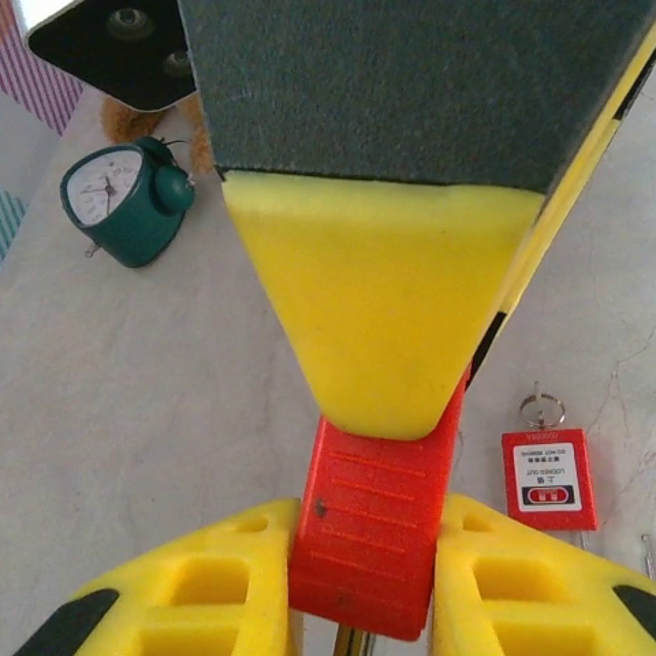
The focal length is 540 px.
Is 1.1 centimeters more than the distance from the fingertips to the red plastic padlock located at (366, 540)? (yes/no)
no
